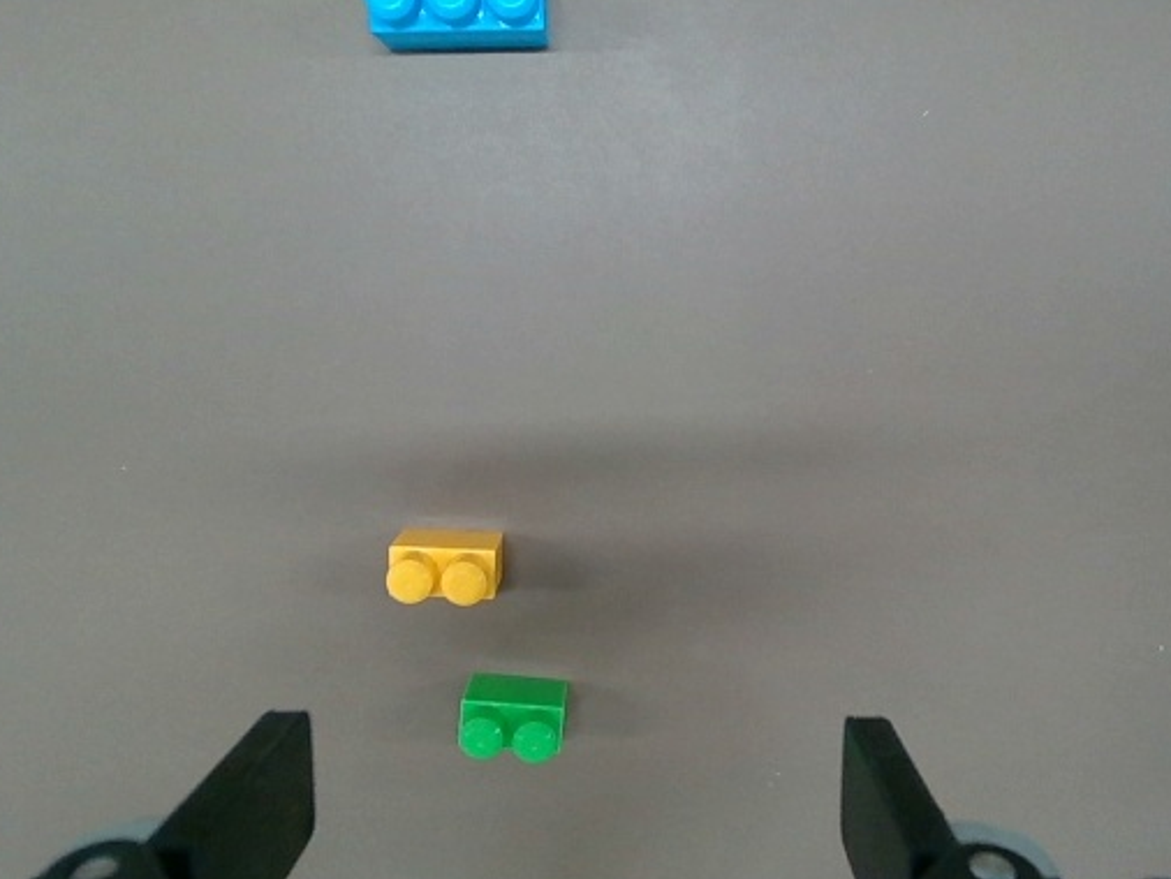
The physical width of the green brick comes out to 0.064 meters.
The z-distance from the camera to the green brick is 0.538 meters.
